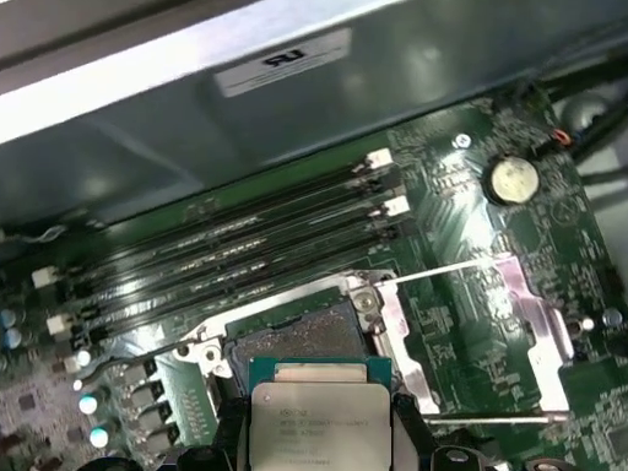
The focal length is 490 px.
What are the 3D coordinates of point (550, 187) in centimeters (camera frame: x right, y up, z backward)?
(10.4, 2.2, -21.9)

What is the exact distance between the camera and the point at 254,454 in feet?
0.487

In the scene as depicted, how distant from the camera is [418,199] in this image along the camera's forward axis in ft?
0.711

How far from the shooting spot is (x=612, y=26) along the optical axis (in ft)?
0.585

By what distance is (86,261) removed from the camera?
8.27 inches

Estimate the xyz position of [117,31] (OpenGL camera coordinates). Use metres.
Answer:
(-0.027, 0.028, -0.065)

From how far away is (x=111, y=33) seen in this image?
0.065m

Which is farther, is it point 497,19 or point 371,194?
point 371,194

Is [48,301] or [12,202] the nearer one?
[12,202]

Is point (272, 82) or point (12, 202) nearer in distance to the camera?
point (272, 82)

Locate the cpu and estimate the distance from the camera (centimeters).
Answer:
(318, 432), 14.9 centimeters

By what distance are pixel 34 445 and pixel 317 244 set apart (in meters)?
0.154

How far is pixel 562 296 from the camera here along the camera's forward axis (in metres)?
0.218

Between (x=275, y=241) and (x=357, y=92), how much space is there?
0.275 feet

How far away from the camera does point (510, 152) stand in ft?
0.708

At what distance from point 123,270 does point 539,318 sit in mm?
167

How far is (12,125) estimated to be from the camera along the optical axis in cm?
6.5

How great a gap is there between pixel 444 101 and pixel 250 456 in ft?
0.529
